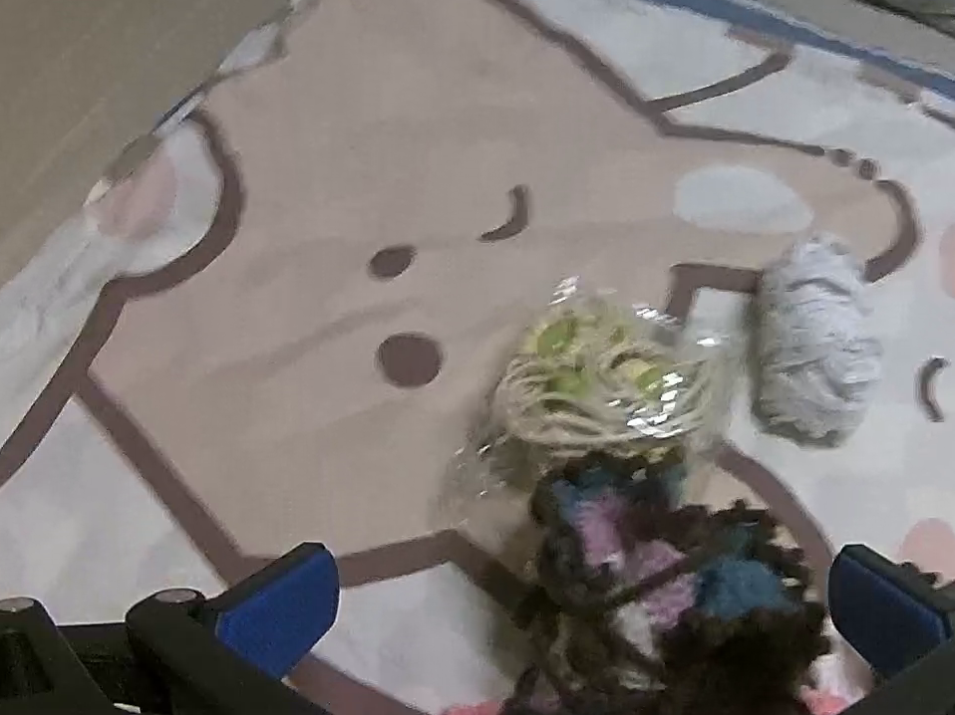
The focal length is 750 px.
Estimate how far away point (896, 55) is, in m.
0.455
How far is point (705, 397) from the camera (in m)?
0.245
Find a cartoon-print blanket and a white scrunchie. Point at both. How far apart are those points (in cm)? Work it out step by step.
Cartoon-print blanket: pixel (255, 354), depth: about 26.4 cm
White scrunchie: pixel (814, 349), depth: about 26.1 cm
Difference across the image: about 20.8 cm
Depth difference = 26.4 - 26.1 = 0.3 cm
Distance = sqrt(difference across the image^2 + depth difference^2) = sqrt(20.8^2 + 0.3^2) = 20.8 cm
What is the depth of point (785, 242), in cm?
32.8
